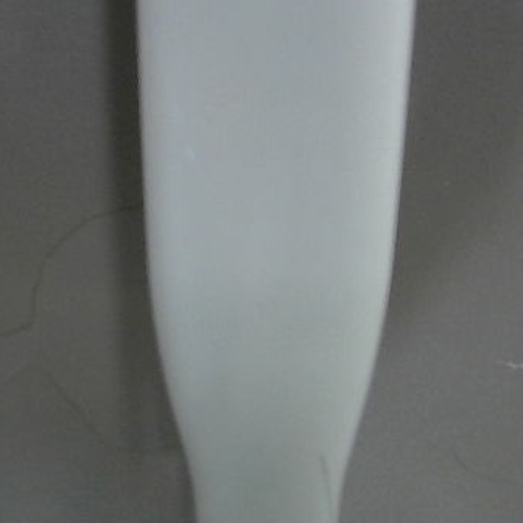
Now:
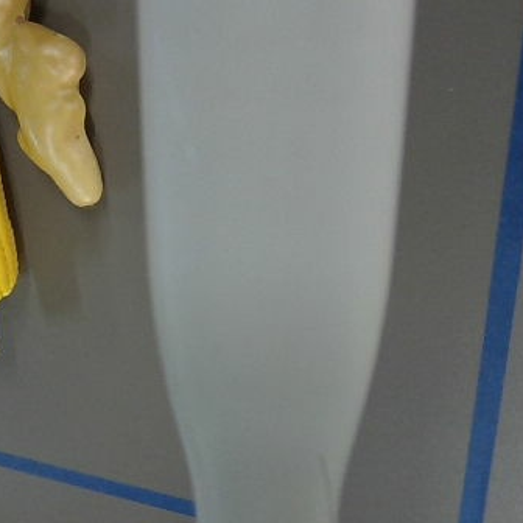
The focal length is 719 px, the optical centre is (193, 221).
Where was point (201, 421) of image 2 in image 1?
moved
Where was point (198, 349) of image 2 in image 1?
moved
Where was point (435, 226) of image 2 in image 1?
out of view
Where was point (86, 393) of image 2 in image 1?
out of view
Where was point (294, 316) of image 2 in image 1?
moved
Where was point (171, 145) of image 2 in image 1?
moved
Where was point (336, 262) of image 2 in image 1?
moved
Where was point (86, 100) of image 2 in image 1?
out of view
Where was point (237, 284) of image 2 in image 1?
moved
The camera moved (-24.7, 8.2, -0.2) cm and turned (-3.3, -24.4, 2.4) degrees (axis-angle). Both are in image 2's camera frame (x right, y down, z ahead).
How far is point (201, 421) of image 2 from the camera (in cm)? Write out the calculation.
Same point in image 1: it moved, so can't triangulate
Depth by eye ≈ 12.5 cm
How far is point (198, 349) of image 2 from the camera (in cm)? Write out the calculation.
Same point in image 1: it moved, so can't triangulate
Depth by eye ≈ 12.5 cm
